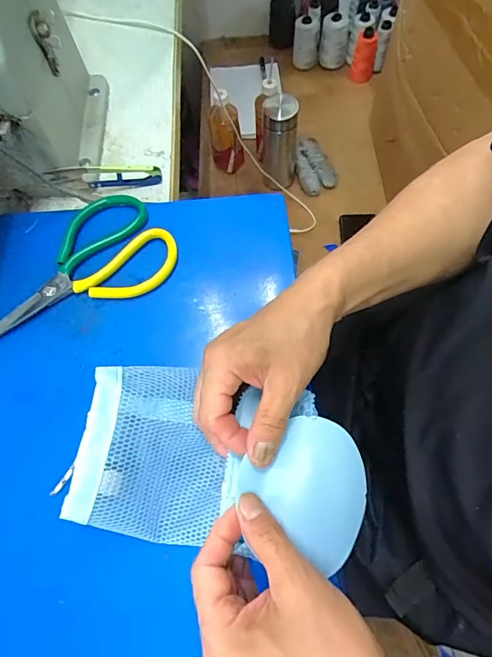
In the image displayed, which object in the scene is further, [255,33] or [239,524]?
[255,33]

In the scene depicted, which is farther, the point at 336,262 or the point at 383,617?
the point at 383,617

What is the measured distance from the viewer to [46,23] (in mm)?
379

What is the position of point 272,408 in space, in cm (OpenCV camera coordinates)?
(1.8, 5.4, 27.2)

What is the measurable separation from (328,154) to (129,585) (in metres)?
0.948

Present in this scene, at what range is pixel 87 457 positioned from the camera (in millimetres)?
283

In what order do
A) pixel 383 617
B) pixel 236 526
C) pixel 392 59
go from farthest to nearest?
1. pixel 392 59
2. pixel 383 617
3. pixel 236 526

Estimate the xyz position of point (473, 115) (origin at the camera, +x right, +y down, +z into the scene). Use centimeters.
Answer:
(29.4, -27.5, 52.2)

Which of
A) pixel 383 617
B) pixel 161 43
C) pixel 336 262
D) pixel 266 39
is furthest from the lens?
pixel 266 39

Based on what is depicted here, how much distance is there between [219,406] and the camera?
27.6 cm

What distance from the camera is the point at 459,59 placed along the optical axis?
0.529m

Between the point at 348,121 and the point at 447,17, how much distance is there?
505mm

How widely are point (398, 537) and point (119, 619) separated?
1.197ft

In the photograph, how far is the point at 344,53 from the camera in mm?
1074

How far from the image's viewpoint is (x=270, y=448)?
0.274 metres

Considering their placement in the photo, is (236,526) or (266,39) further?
(266,39)

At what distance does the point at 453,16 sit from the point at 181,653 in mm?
877

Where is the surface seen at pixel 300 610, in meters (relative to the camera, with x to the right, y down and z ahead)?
(0.027, 0.141, 0.202)

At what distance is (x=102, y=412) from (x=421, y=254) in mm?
267

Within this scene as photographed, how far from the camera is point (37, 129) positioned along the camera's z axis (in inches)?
15.02

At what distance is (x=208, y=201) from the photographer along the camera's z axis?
0.422 m

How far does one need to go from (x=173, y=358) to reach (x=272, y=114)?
0.610 metres

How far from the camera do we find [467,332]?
0.277 m
